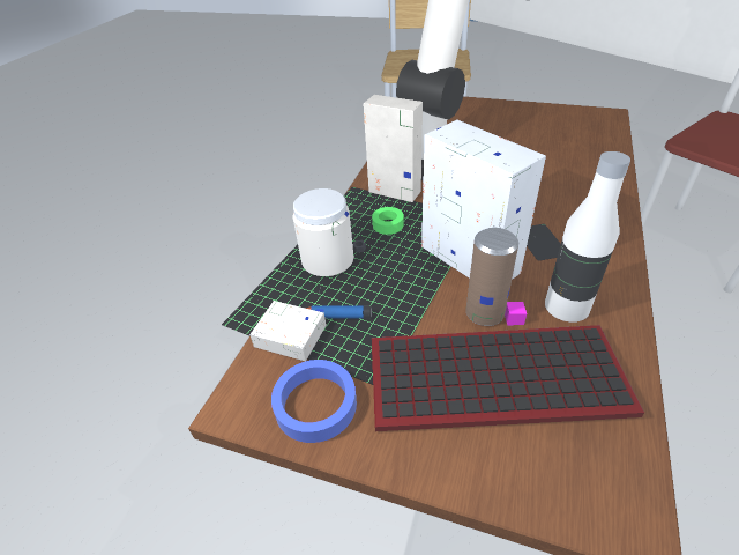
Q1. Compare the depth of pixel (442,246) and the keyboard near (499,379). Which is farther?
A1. Looks like pixel (442,246).

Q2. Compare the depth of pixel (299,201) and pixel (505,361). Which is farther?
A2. Looks like pixel (299,201).

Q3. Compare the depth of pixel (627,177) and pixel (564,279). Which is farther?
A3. Looks like pixel (627,177).

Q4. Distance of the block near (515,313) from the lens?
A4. Looks like 0.636 m.

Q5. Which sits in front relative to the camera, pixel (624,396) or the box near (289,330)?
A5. Pixel (624,396) sits closer.

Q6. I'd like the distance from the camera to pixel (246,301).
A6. Estimated at 0.712 m.

